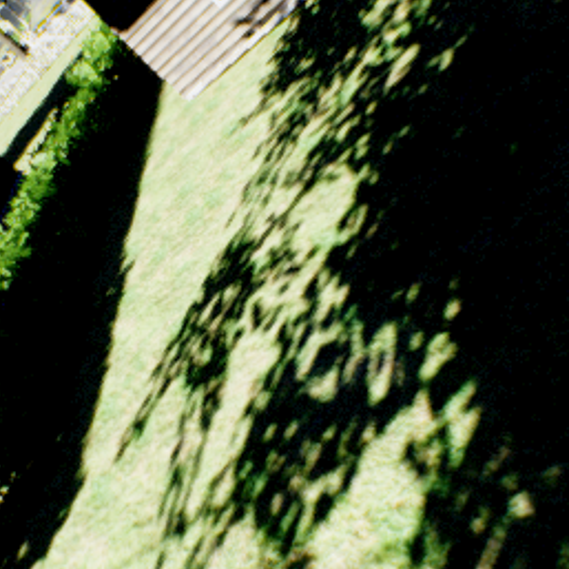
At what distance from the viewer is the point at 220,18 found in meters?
15.0

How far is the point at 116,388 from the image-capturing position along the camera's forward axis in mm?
10067

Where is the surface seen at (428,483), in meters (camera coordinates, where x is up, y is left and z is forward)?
(-1.51, -1.05, 5.47)

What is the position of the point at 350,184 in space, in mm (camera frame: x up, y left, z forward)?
(1226, -773, 8968)

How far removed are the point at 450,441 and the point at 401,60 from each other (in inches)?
244

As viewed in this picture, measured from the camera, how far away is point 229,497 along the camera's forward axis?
6921mm

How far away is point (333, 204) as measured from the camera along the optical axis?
8971 mm

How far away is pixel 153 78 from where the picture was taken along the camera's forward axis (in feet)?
67.5

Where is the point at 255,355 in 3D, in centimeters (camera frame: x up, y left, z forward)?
(-82, 37, 812)

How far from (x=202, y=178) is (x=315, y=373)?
21.3 ft

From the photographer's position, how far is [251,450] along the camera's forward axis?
23.4 feet

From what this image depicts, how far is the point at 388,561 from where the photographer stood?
17.3ft

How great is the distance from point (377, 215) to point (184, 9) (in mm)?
8922

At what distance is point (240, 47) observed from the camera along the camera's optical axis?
50.4 feet

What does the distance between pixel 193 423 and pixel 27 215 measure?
7031 mm

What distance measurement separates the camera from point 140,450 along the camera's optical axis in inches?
337

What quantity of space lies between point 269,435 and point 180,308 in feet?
11.7
